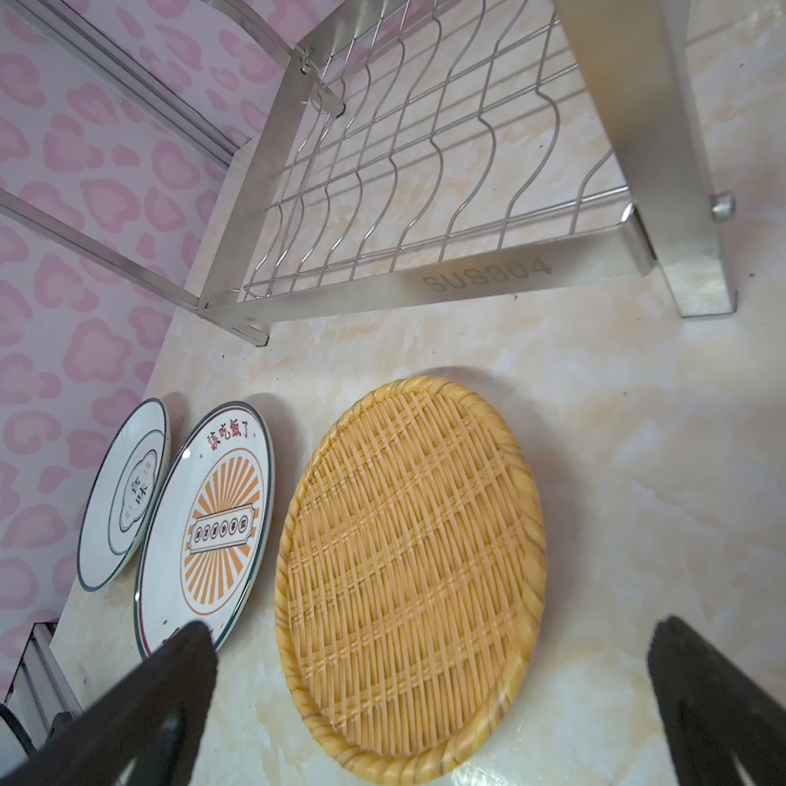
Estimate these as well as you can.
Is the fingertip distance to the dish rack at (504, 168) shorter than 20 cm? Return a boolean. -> false
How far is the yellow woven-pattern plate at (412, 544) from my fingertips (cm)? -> The fingertips are 14.2 cm from the yellow woven-pattern plate at (412, 544).
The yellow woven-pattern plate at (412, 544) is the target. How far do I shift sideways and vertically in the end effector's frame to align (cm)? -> Aligning the claw with the yellow woven-pattern plate at (412, 544) in the tool frame takes 0.9 cm left and 8.4 cm down.
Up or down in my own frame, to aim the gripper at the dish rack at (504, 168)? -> In the gripper's own frame, pointing straight at the dish rack at (504, 168) requires the gripper to move up.
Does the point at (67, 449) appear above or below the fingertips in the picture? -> In the picture, the point at (67, 449) is above the fingertips.
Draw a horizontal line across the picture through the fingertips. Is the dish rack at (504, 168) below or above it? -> In the picture, the dish rack at (504, 168) is above the fingertips.
